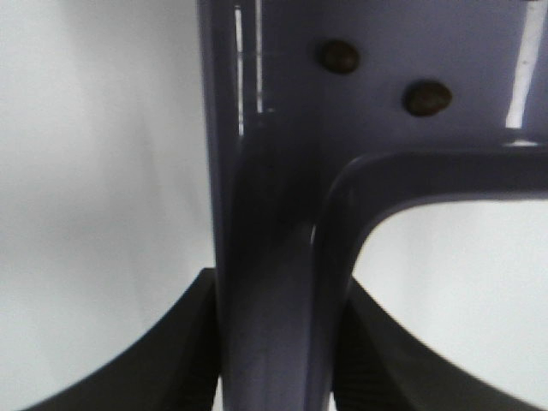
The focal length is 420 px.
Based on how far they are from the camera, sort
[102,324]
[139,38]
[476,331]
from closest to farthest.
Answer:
[139,38] < [102,324] < [476,331]

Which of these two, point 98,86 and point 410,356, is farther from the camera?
point 98,86

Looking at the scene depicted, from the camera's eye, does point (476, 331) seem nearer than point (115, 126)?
No

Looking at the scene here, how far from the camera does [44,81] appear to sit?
0.133 m

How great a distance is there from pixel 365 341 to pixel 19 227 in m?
0.125

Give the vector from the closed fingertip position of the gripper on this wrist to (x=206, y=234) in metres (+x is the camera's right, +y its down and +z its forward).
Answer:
(-0.026, -0.013, 0.044)

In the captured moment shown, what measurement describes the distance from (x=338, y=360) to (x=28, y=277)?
0.383ft

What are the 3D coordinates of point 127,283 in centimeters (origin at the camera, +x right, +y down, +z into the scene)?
(-5.6, 3.7, 16.4)

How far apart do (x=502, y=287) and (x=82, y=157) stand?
0.197m

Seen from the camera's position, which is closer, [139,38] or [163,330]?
[163,330]

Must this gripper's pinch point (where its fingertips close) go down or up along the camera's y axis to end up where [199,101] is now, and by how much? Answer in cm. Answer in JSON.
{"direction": "up", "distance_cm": 6.1}

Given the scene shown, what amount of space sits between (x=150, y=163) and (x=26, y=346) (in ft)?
0.289

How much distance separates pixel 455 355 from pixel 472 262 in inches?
2.24

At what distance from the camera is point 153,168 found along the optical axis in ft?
0.492

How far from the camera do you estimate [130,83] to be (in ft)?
0.455

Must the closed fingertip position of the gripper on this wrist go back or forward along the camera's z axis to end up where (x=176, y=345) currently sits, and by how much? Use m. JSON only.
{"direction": "back", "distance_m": 0.042}

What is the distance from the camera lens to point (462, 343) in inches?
8.59

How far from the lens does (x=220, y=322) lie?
0.112 metres

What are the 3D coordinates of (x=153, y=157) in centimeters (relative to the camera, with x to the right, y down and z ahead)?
(-4.2, -1.0, 14.9)

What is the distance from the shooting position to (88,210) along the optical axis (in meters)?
0.150

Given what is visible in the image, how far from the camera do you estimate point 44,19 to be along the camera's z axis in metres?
0.127

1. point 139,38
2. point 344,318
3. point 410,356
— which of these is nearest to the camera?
point 410,356

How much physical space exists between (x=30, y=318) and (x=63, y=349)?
0.062ft

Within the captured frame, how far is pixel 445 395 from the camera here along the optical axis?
6.3 centimetres

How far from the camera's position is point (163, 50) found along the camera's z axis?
0.451 ft

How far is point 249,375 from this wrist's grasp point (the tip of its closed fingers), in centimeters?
3.5

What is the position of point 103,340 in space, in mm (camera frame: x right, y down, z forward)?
(-68, 61, 170)
